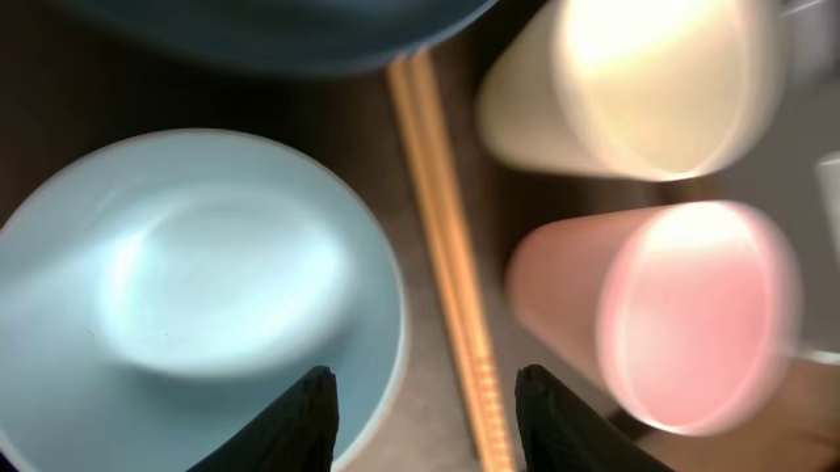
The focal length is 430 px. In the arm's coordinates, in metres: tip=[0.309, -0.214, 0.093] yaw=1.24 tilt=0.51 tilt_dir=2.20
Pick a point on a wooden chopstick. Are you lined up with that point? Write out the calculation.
Wooden chopstick: at (412, 80)
Where the gripper would land: (359, 310)
Offset right in the image ≈ 0.024 m
Offset up in the image ≈ 0.097 m
Image right, in the arm's axes = (cos(yaw), sin(yaw)) = (cos(1.24), sin(1.24)) = (0.325, 0.946)
Image up, in the arm's axes = (-sin(yaw), cos(yaw)) = (-0.946, 0.325)
Move = offset right · image right + offset up · image up = 0.024 · (0.325, 0.946) + 0.097 · (-0.946, 0.325) = (-0.084, 0.054) m
Goal = tip + move = (0.309, -0.214) + (-0.084, 0.054) = (0.225, -0.160) m
Distance to move = √((-0.084)² + 0.054²) = 0.100 m
Lined up (within 0.02 m)? 0.100 ≥ 0.02, so no
